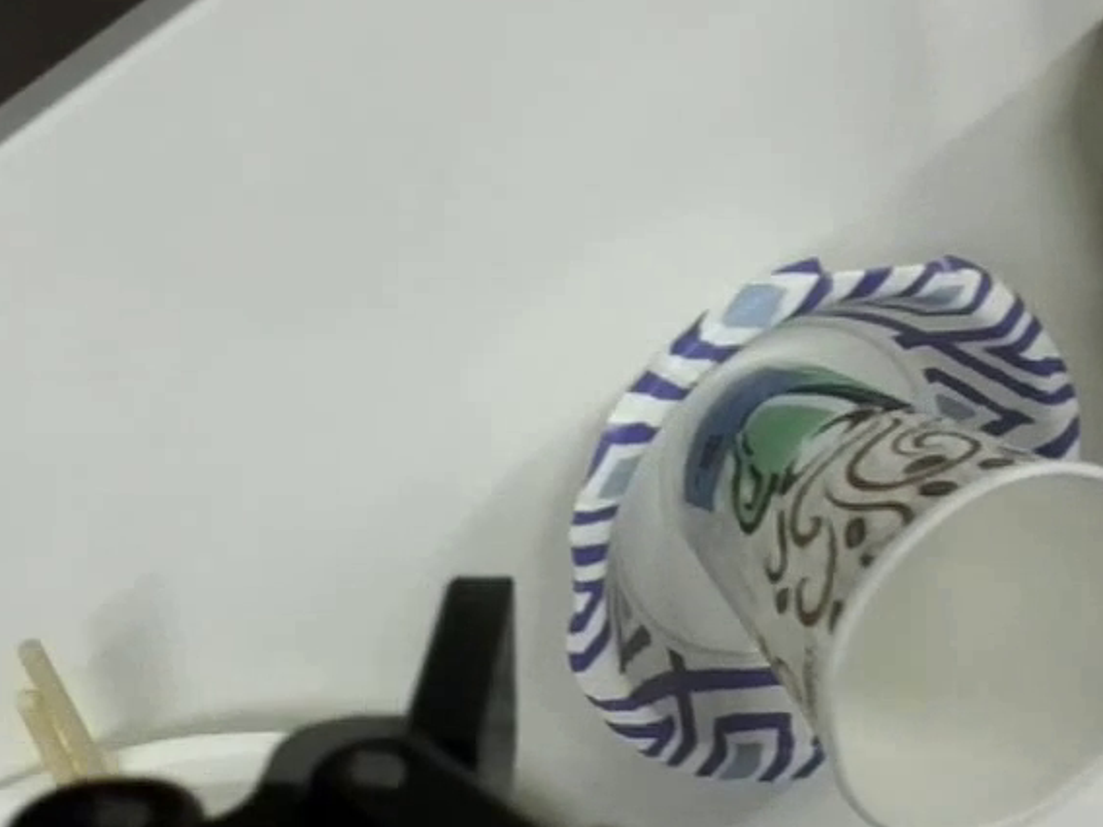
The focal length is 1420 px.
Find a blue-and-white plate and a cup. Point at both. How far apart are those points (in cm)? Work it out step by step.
Blue-and-white plate: pixel (913, 327), depth ≈ 36.5 cm
Cup: pixel (948, 569), depth ≈ 28.3 cm
Gap in the image plane ≈ 5.8 cm
Depth gap = 36.5 - 28.3 = 8.2 cm
Straight-line distance = √(gap in the image plane² + depth gap²) = √(5.8² + 8.2²) = 10.0 cm
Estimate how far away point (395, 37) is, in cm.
30.3
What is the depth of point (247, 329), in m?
0.316
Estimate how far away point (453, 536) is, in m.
0.358
